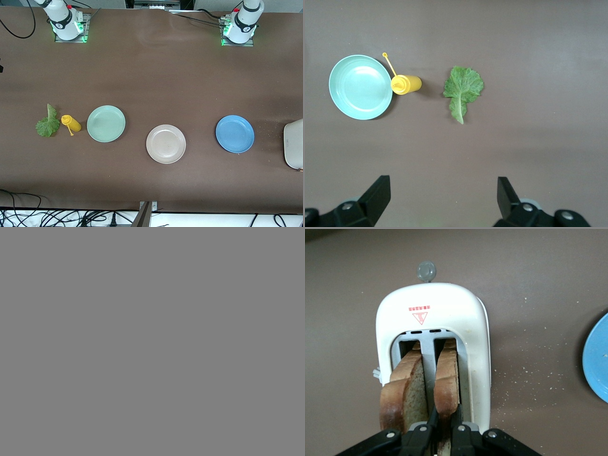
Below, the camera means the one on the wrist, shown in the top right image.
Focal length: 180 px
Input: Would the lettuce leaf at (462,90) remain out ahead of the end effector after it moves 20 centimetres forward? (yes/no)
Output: yes
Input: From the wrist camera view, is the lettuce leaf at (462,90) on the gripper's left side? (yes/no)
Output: no
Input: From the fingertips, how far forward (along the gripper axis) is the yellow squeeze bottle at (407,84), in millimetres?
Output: around 288 millimetres
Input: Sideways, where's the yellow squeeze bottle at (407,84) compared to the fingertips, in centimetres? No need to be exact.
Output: left by 11 centimetres
